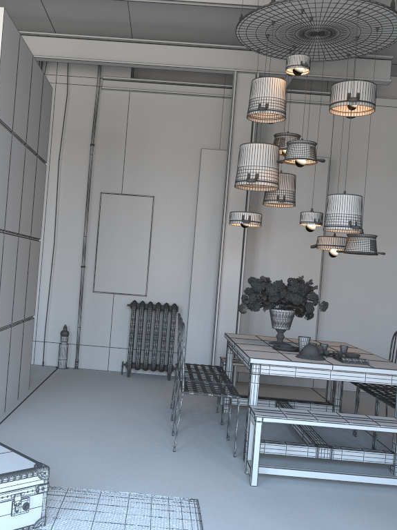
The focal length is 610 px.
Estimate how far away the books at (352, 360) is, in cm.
478.9
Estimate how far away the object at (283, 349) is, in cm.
523.1
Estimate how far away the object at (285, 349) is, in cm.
522.5
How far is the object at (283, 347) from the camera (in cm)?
523.1
